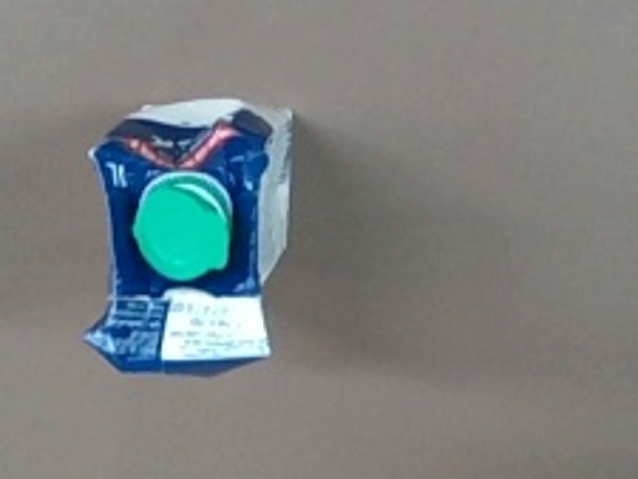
The green cap has a depth from the camera of 344 mm.
The width of the green cap is 31 mm.
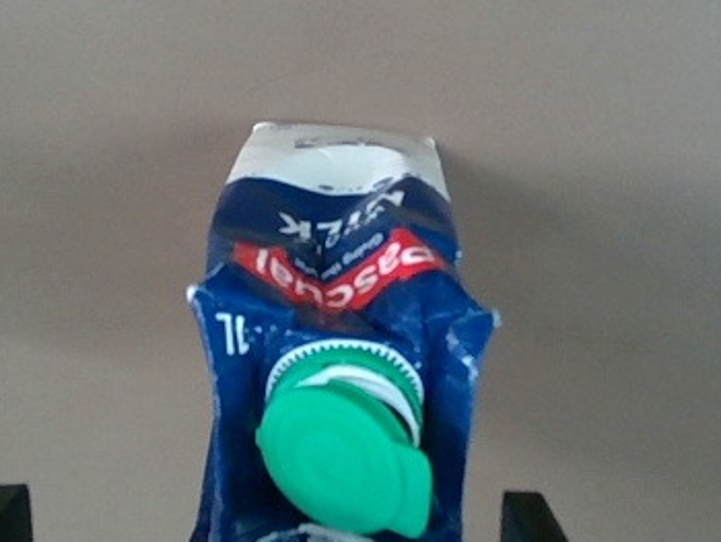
The green cap has a depth from the camera of 131 mm.
